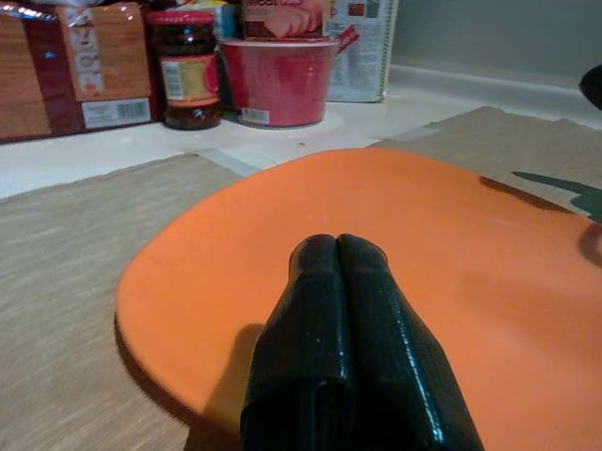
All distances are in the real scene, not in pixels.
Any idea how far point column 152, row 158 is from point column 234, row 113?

16.3 cm

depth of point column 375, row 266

7.9 cm

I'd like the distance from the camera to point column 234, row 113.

46.1 cm

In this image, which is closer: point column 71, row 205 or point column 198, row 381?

point column 198, row 381

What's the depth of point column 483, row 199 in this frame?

23.9 cm

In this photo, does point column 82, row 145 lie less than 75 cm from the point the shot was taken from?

yes

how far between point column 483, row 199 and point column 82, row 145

34.3 cm

